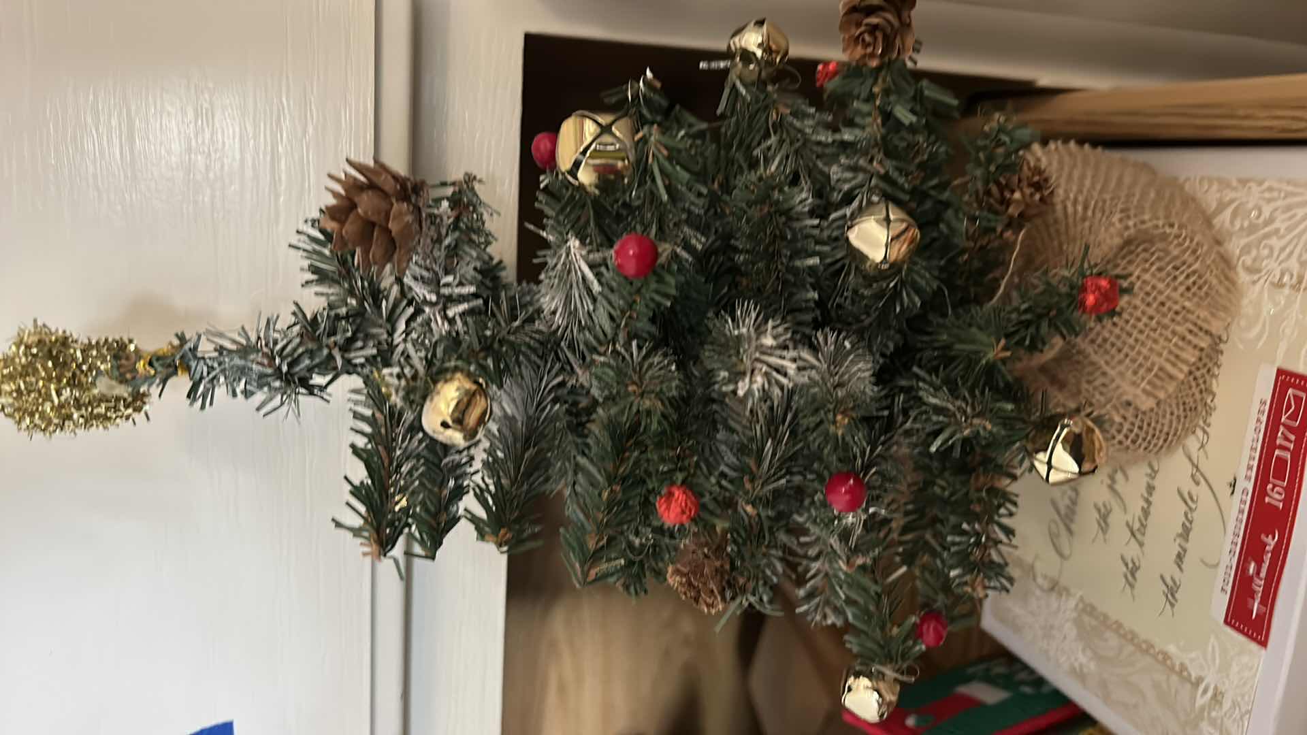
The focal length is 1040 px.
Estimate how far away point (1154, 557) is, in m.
0.42
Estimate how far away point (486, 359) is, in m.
0.32
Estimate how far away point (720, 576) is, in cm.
36.7
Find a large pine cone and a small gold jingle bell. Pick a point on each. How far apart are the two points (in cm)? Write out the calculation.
Large pine cone: at (376, 215), depth ≈ 30.2 cm
Small gold jingle bell: at (595, 147), depth ≈ 30.1 cm
Gap across the image ≈ 6.7 cm
Depth gap = 30.2 − 30.1 = 0.1 cm
Straight-line distance = √(gap across the image² + depth gap²) = √(6.7² + 0.1²) = 6.7 cm
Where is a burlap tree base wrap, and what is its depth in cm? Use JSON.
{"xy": [1153, 319], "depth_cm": 38.2}
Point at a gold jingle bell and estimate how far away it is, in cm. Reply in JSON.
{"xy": [1067, 450], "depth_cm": 32.7}
